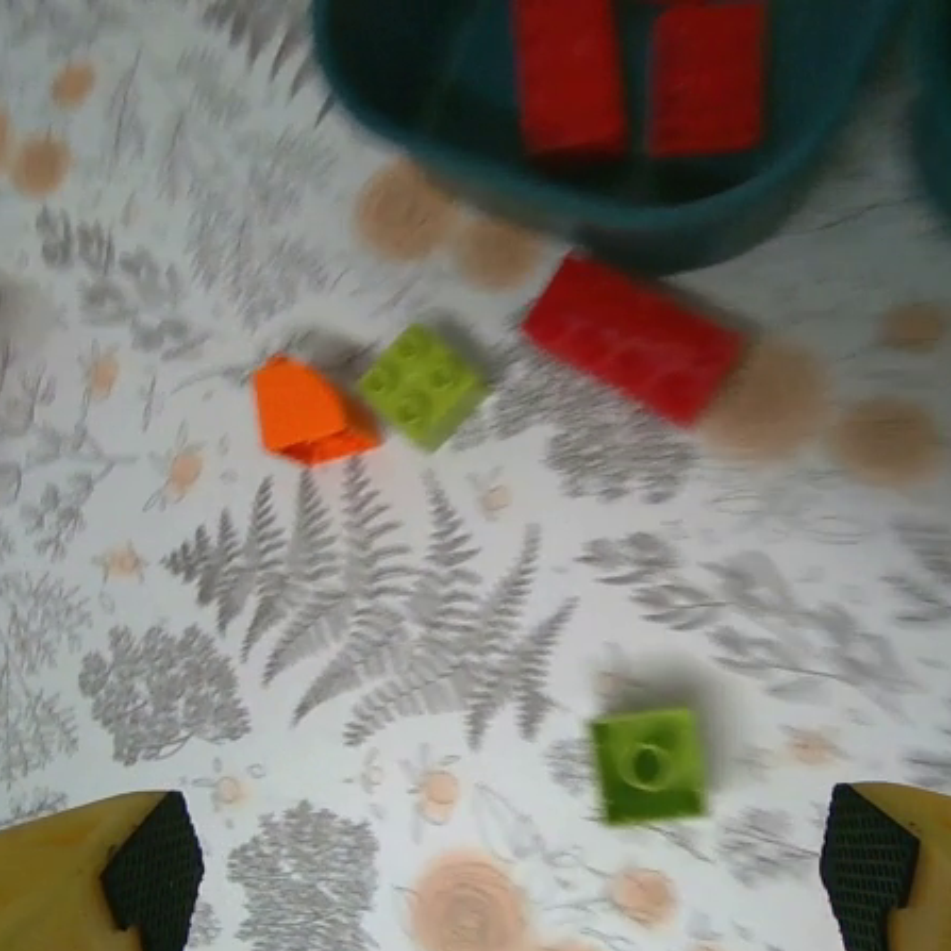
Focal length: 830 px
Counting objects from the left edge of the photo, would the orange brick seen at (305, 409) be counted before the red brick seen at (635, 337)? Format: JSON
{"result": "yes"}
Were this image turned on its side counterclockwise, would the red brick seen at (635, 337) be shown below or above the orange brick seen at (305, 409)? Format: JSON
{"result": "above"}
